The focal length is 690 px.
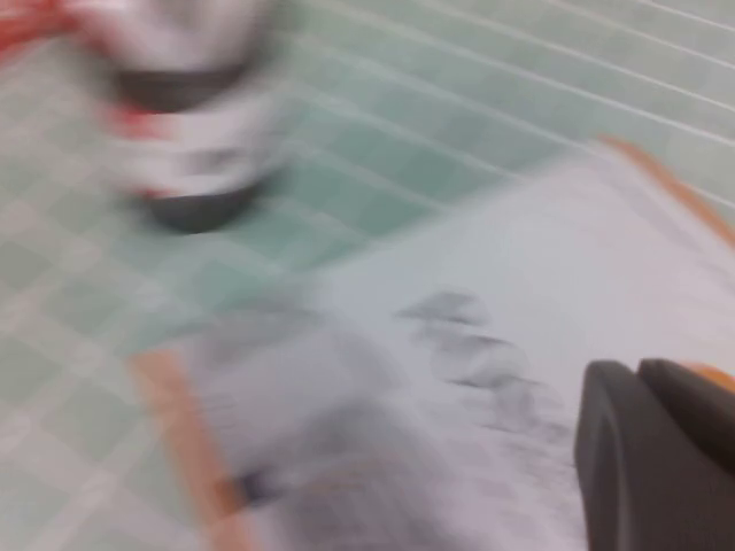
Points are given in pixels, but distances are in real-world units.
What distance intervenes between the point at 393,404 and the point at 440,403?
0.062 feet

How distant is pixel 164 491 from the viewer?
260 millimetres

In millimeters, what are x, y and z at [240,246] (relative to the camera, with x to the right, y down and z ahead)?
(-58, -18, 340)

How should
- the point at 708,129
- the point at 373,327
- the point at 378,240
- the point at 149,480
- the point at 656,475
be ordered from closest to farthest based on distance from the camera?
the point at 656,475
the point at 149,480
the point at 373,327
the point at 378,240
the point at 708,129

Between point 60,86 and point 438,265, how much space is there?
0.26 metres

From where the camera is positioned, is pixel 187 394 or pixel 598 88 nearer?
pixel 187 394

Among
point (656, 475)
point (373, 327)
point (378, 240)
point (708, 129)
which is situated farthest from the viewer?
point (708, 129)

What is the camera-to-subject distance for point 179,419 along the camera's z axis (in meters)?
0.28

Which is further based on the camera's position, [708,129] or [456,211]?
[708,129]

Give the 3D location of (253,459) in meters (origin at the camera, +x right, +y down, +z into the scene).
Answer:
(-0.040, 0.067, 0.263)

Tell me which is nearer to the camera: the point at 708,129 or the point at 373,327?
the point at 373,327

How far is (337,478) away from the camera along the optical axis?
258 millimetres

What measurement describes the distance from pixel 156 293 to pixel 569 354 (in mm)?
187

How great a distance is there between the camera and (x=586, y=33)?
0.45 metres

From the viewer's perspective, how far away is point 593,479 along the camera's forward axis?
4.40 inches

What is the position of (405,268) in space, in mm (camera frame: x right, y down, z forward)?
(22, -7, 318)

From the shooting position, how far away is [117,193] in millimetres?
358

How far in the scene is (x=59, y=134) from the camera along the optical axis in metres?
0.39

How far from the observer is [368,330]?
0.976 feet

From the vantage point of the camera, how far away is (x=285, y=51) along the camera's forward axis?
1.446ft

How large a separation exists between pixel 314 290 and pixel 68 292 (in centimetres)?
11.7

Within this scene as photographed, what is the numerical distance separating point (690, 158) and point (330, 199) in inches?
7.78

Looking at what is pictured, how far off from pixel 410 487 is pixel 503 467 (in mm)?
36
